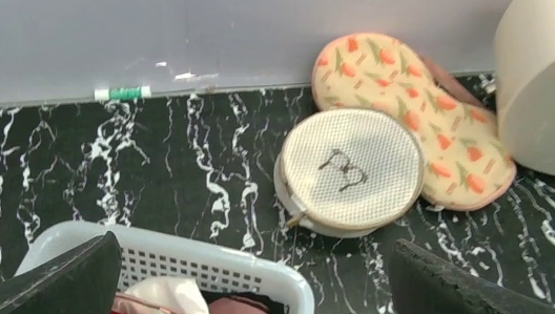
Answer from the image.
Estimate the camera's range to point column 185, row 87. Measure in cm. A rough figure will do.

Roughly 69 centimetres from the viewpoint.

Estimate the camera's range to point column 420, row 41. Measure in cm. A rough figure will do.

Roughly 73 centimetres from the viewpoint.

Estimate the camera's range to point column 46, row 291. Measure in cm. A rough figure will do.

Roughly 10 centimetres from the viewpoint.

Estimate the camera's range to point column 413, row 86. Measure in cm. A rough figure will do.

Roughly 65 centimetres from the viewpoint.

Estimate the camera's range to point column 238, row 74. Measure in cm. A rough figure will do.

Roughly 70 centimetres from the viewpoint.

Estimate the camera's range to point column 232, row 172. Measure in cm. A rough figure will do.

Roughly 60 centimetres from the viewpoint.

